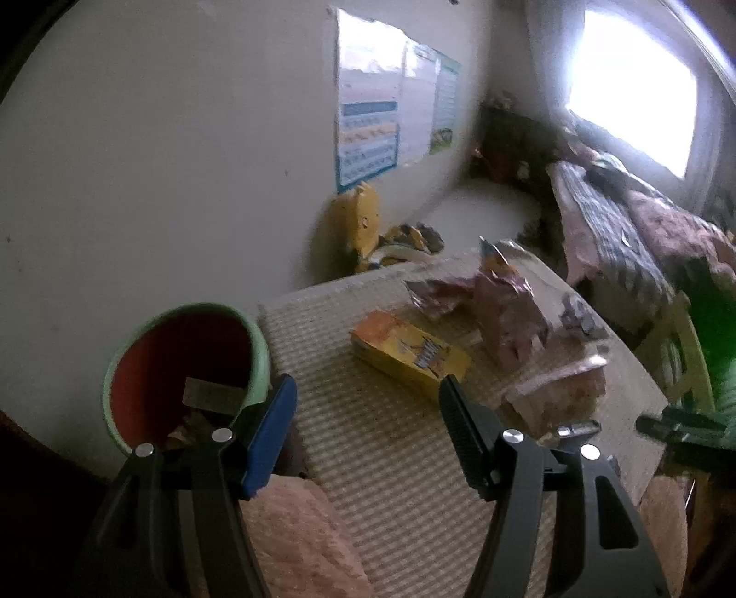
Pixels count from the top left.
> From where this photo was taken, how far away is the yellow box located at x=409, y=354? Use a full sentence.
As far as I can tell, the yellow box located at x=409, y=354 is 11.8 inches from the camera.
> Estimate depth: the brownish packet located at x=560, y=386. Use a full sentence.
Along the camera's viewing axis, the brownish packet located at x=560, y=386 is 10.2 inches out.
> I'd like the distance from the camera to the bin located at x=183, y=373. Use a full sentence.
The range from the camera to the bin located at x=183, y=373 is 15.0 inches.
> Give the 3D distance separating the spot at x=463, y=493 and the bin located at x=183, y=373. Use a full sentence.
The distance separating the spot at x=463, y=493 and the bin located at x=183, y=373 is roughly 17.0 inches.
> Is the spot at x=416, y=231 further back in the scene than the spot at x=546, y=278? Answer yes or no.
yes
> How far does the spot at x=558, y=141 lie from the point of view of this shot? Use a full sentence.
The z-distance from the camera to the spot at x=558, y=141 is 62.0 inches.
